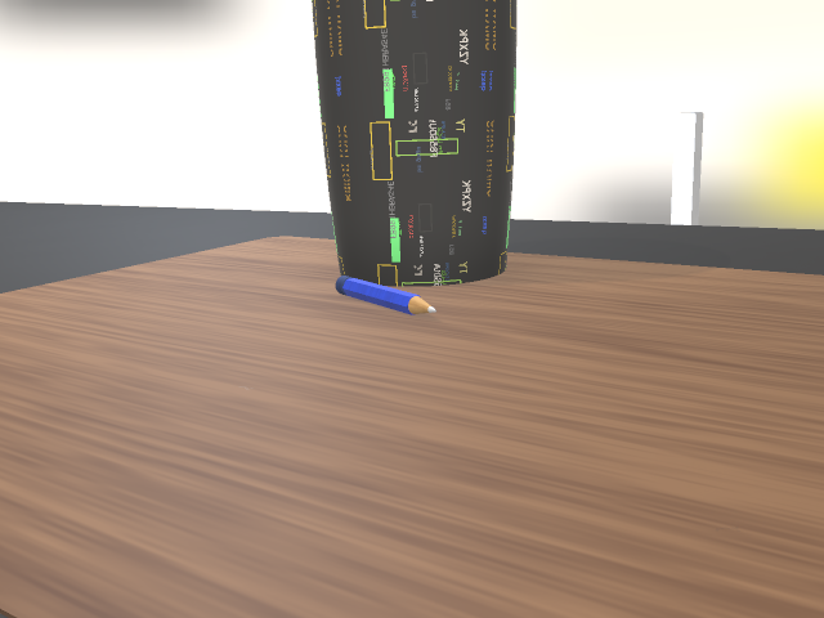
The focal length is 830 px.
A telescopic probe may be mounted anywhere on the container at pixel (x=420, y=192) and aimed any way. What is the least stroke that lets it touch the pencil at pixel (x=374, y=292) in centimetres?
2.2 cm
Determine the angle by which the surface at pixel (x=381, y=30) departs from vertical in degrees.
1°
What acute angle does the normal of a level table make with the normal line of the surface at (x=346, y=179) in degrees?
87°
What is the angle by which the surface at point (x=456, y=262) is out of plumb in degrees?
5°
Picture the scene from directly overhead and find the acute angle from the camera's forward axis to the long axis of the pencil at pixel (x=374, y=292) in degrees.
36°
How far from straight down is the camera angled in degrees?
76°
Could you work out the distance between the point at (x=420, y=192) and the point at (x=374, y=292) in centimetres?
7.0 cm
